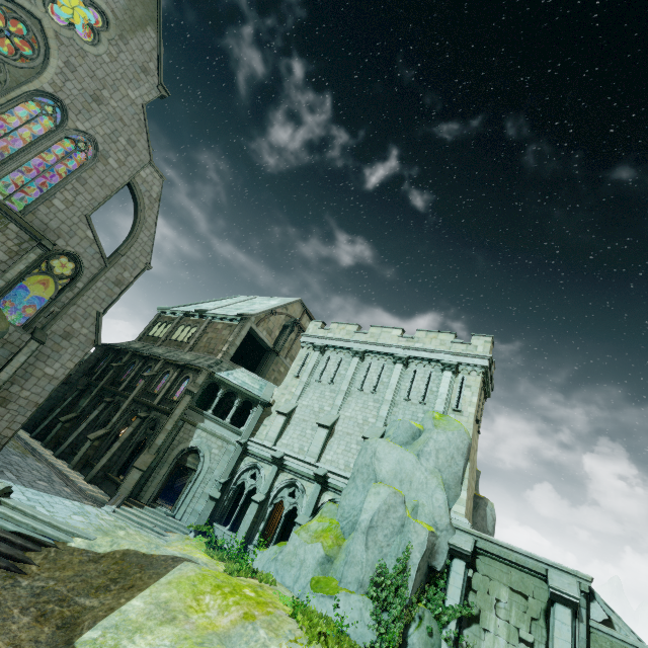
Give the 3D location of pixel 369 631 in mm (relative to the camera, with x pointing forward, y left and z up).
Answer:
(11703, -1627, -11100)

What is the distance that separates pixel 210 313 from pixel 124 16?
2148cm

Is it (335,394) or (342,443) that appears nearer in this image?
(342,443)

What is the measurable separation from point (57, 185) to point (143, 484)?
743 inches

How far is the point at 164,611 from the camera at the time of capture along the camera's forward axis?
9.49 m

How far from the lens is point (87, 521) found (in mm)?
14148

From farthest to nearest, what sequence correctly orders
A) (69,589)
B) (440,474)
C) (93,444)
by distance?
(93,444)
(440,474)
(69,589)

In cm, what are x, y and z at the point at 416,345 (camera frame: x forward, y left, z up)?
(2186, -625, -147)

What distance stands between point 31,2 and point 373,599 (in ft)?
112

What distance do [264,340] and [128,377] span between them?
37.1 ft

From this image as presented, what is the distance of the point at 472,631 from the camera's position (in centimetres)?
1238

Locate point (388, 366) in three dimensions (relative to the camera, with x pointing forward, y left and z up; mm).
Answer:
(21984, -4363, -2851)

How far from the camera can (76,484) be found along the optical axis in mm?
18328

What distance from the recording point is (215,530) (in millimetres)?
19281

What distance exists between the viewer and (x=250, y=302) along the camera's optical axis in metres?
33.4

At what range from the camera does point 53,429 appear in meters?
24.7

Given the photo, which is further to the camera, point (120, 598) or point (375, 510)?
point (375, 510)

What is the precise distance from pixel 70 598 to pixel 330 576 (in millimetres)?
9297

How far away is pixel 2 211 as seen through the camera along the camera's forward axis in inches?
690

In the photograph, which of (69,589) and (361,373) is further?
(361,373)

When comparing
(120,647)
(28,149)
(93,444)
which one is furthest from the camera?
(93,444)

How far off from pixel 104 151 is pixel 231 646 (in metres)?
26.9

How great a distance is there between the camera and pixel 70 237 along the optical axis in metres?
20.4
